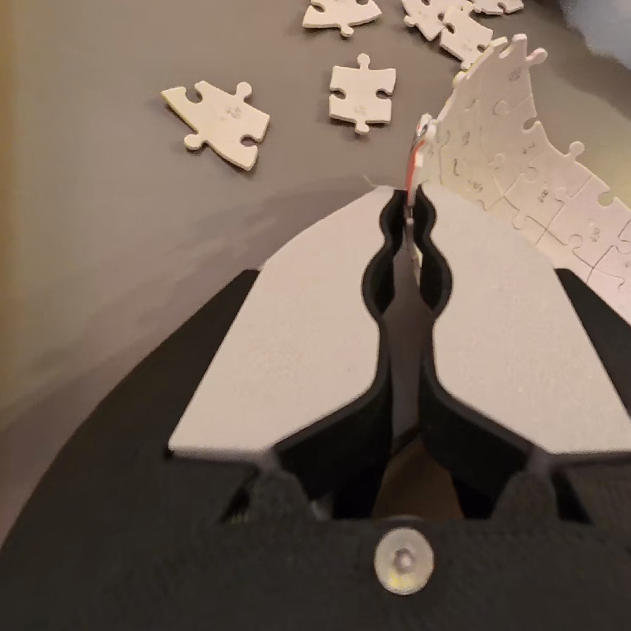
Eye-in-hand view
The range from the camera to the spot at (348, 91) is 7.4 inches.
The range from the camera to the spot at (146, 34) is 7.1 inches.
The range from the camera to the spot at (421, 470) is 6.6 inches.
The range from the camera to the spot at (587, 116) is 8.4 inches.
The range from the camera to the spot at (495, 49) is 4.9 inches.
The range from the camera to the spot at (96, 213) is 6.5 inches.
